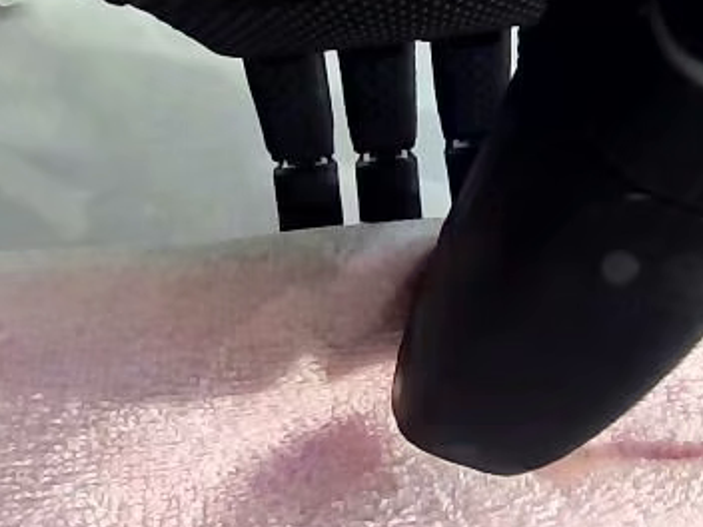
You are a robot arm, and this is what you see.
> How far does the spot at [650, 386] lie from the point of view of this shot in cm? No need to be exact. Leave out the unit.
7
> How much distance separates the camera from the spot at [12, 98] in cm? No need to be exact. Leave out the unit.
24
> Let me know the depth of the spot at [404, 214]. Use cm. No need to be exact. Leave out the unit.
13
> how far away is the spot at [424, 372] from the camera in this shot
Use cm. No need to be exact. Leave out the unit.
9
